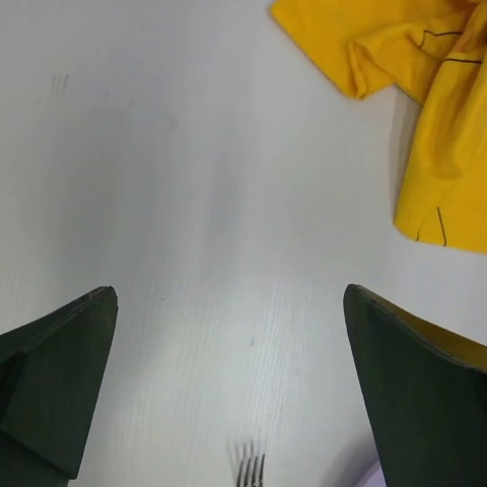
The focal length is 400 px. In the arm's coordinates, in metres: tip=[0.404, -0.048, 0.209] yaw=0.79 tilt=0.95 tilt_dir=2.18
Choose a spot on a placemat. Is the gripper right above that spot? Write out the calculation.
Placemat: pixel (444, 112)
Where the gripper would land: (176, 280)
Error right in the image ≈ 0.244 m
Error up in the image ≈ 0.154 m
Image right, in the arm's axes = (cos(yaw), sin(yaw)) = (cos(0.79), sin(0.79)) = (0.704, 0.710)
Image up, in the arm's axes = (-sin(yaw), cos(yaw)) = (-0.710, 0.704)
Move = error right × image right + error up × image up = 0.244 × (0.704, 0.710) + 0.154 × (-0.710, 0.704) = (0.062, 0.282) m
New position = tip + move = (0.404, -0.048) + (0.062, 0.282) = (0.466, 0.234) m
Length of the move = √(0.062² + 0.282²) = 0.289 m
Lined up (within 0.02 m)? 0.289 ≥ 0.02, so no
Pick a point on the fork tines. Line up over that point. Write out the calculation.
Fork tines: pixel (251, 470)
Where the gripper would land: (176, 280)
Error right in the image ≈ 0.068 m
Error up in the image ≈ -0.168 m
Image right, in the arm's axes = (cos(yaw), sin(yaw)) = (cos(0.79), sin(0.79)) = (0.704, 0.710)
Image up, in the arm's axes = (-sin(yaw), cos(yaw)) = (-0.710, 0.704)
Move = error right × image right + error up × image up = 0.068 × (0.704, 0.710) + (-0.168) × (-0.710, 0.704) = (0.167, -0.070) m
New position = tip + move = (0.404, -0.048) + (0.167, -0.070) = (0.571, -0.118) m
Length of the move = √(0.167² + (-0.070)²) = 0.181 m
Lined up already (within 0.02 m)? 0.181 ≥ 0.02, so no
